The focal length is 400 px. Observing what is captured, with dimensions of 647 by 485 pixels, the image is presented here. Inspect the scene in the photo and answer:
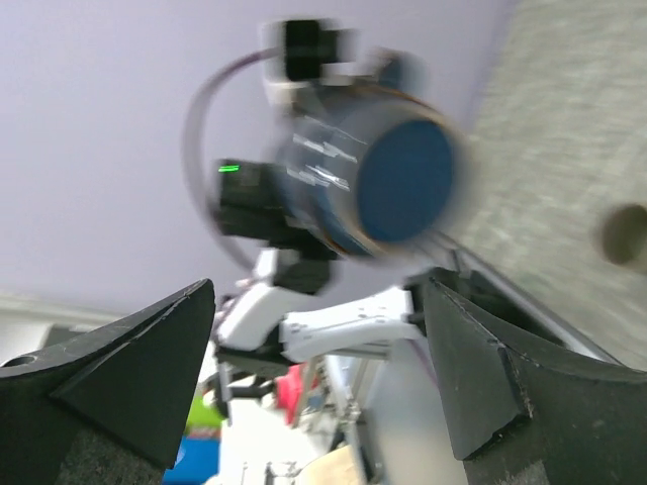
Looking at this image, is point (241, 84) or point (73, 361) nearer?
point (73, 361)

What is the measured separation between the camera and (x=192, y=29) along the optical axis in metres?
0.613

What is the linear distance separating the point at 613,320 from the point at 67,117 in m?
0.794

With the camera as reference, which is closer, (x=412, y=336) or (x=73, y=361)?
(x=73, y=361)

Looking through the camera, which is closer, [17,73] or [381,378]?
[17,73]

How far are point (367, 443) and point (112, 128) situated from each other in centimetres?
80.6

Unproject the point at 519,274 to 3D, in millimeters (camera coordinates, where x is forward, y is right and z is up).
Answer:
(556, 264, -48)

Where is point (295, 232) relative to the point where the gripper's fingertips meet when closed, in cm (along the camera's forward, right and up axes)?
(21.4, -2.7, 2.5)

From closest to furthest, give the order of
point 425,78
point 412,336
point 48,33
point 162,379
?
point 162,379 → point 412,336 → point 48,33 → point 425,78

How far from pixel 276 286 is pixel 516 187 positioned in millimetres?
399

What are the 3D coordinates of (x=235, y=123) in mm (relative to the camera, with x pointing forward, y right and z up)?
(674, -164, 198)

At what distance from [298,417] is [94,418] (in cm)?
146.5

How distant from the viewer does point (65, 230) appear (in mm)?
678

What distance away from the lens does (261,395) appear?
4.704ft

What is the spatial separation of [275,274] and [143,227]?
40.9cm

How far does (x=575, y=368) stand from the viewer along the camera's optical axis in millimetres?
69

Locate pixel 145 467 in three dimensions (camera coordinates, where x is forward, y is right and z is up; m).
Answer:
(0.097, -0.046, -0.056)

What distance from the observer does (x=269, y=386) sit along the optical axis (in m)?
1.460

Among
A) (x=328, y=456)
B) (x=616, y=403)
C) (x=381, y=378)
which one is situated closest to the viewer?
(x=616, y=403)

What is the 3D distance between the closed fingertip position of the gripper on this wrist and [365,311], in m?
0.399

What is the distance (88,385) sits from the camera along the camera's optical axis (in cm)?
7.5

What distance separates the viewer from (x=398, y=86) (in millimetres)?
165

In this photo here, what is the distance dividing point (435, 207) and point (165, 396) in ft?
0.327

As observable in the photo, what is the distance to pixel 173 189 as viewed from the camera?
2.265 ft

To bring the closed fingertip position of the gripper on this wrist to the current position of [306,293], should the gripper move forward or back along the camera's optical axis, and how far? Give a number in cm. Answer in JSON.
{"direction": "forward", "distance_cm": 27.1}

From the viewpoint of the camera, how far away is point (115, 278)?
28.52 inches

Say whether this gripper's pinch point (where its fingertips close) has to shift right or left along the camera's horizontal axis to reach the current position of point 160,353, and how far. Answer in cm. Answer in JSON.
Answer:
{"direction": "left", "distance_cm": 4.0}
